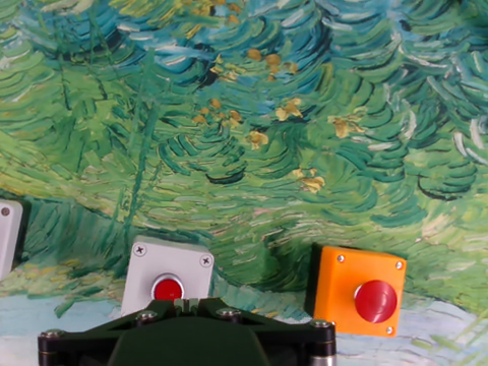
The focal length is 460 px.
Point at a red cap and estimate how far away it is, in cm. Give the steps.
Position in the image: (376, 300)
Opposite edges: (355, 301), (397, 301)
Size in pixels = 397 - 355 = 42 px
Physical size ≈ 3.8 cm
Depth = focal length * physical size / size in pixels = 460 * 3.8 / 42 = 41.6 cm
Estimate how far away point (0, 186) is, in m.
0.469
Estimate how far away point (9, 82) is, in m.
0.467
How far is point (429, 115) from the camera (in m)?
0.508
